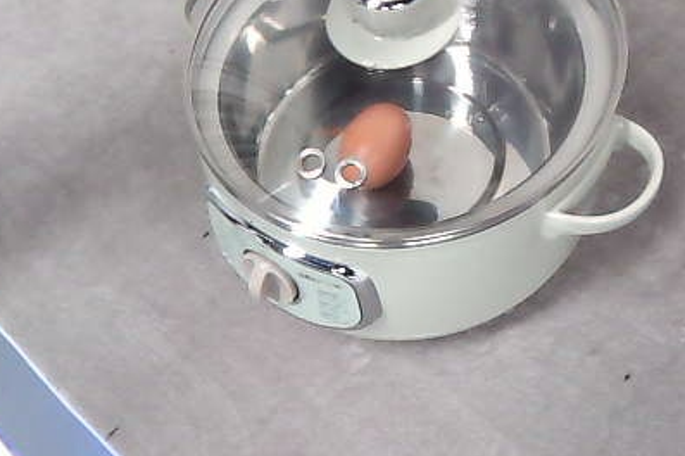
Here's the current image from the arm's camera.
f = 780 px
**Question:** open gripper how much for the egg? (in inches) Just the number.
**Answer:** 1.7

**Question:** Determine whether the egg or the lid is closer to the camera.
**Answer:** egg

**Question:** Please compute the straight-line distance between the egg near (375, 142) and the lid near (399, 90). (in inches) Just the number.
**Answer:** 3.8

